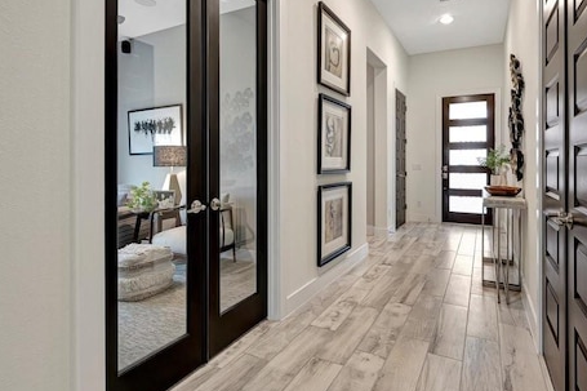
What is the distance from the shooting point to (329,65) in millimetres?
2823

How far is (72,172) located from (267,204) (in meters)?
1.26

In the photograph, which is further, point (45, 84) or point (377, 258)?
point (377, 258)

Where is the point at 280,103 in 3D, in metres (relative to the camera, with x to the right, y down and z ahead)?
(-0.08, -0.62, 2.20)

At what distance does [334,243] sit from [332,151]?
2.75ft

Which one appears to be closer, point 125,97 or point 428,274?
point 125,97

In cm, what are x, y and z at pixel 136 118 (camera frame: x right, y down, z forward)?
(-67, -34, 149)

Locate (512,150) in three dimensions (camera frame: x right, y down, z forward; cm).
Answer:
(201, -42, 285)

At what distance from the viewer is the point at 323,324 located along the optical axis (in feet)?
7.59

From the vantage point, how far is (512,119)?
9.73 ft

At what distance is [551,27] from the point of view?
4.98 feet

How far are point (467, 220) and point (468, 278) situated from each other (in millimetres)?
3000

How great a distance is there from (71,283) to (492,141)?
19.7 ft

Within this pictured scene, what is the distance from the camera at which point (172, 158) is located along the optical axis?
1.67 m

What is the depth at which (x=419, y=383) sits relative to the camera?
1.66 meters

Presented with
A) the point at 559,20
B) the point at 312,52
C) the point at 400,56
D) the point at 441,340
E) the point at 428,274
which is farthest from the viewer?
the point at 400,56

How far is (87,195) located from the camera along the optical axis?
1.19m

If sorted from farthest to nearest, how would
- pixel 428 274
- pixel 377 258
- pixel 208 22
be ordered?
1. pixel 377 258
2. pixel 428 274
3. pixel 208 22

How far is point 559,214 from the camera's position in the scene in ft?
4.40

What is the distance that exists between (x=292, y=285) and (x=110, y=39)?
187 cm

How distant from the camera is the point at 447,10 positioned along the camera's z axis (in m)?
4.05

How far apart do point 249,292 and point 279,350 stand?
40 centimetres

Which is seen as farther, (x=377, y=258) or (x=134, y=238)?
(x=377, y=258)
